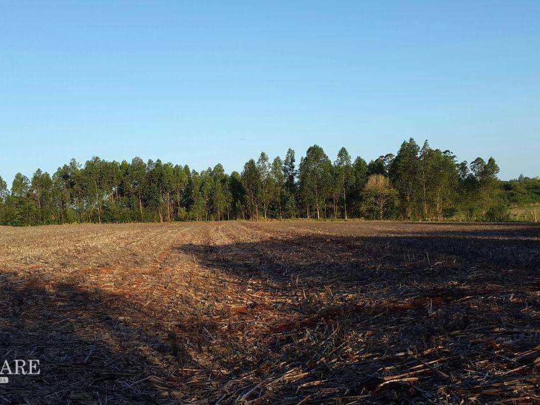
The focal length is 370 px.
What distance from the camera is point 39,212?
247 ft

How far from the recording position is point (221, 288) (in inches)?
362

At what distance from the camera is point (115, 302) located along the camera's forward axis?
24.2ft

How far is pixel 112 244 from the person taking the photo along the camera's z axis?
66.2ft

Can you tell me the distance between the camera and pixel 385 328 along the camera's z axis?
18.4ft

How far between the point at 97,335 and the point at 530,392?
5324 mm

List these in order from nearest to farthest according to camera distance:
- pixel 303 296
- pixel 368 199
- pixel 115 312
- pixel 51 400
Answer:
pixel 51 400 → pixel 115 312 → pixel 303 296 → pixel 368 199

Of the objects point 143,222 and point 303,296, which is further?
point 143,222

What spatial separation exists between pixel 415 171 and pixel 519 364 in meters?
61.3

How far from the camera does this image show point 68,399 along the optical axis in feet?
11.7

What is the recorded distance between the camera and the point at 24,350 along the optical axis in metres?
4.64

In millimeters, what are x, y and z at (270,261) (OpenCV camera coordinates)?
(6, 2153, 13425)

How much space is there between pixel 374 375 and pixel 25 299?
7079mm

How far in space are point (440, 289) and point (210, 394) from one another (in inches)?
221

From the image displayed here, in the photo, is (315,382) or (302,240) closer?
(315,382)

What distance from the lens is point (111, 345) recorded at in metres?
5.06

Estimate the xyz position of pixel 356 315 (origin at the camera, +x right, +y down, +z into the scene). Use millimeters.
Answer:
(1464, 1938, 6476)

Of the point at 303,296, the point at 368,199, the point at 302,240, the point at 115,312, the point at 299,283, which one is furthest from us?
the point at 368,199

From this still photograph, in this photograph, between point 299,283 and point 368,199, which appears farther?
point 368,199

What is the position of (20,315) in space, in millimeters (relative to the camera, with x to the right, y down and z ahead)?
(-4461, 2022, 6195)

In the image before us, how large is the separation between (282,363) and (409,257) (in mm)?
9139

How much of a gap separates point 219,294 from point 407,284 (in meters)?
4.25

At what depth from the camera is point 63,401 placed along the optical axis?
3.51 meters
